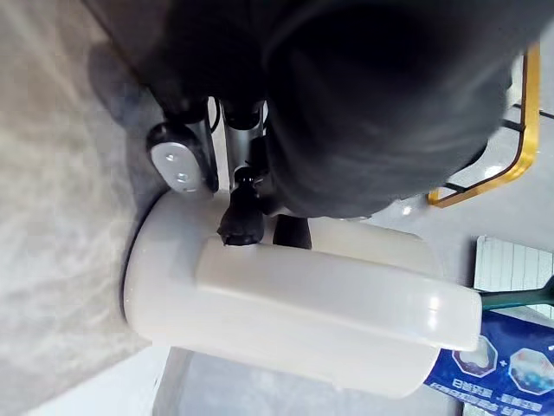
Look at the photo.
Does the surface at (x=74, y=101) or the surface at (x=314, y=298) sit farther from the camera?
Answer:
the surface at (x=314, y=298)
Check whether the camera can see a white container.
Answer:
yes
